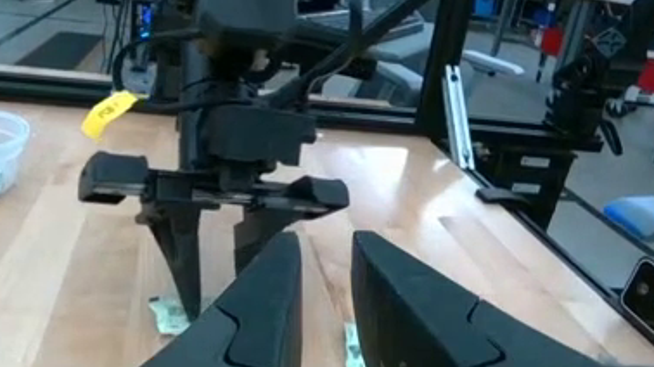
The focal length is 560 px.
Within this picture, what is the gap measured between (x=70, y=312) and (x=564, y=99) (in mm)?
791

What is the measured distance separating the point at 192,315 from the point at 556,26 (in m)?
4.357

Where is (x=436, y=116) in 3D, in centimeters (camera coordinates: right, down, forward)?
(15.6, -9.8, 82.8)

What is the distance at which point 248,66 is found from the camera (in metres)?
0.347

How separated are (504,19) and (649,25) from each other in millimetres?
3746

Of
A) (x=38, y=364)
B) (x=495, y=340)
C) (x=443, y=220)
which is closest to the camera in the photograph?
(x=495, y=340)

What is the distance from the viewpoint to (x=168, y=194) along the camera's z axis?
0.334 meters

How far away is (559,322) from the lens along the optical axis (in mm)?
450

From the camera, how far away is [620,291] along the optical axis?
498 millimetres

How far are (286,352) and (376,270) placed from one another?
0.025 metres

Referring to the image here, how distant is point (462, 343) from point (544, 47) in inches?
175.05

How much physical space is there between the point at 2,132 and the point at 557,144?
0.776 metres

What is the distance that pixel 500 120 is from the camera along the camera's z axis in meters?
0.916

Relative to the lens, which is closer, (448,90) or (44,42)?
(448,90)

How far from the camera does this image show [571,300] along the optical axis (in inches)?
19.00

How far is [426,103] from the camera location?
830mm

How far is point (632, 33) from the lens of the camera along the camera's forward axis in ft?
2.490

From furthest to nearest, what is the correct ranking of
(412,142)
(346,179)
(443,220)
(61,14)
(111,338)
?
(61,14) > (412,142) > (346,179) > (443,220) > (111,338)

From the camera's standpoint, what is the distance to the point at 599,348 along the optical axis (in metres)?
0.429

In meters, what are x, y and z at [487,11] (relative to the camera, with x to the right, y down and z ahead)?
(1.239, -1.354, 4.458)

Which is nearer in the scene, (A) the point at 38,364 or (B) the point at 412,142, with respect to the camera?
(A) the point at 38,364

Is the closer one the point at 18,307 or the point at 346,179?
the point at 18,307

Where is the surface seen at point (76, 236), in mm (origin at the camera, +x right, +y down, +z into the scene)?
(-200, 42, 431)
